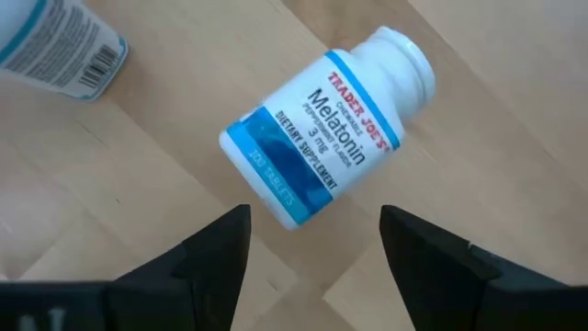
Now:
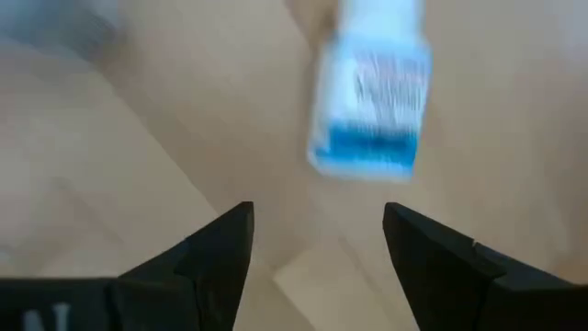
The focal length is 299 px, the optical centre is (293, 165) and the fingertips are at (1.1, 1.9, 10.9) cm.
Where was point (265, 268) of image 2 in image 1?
[313, 286]
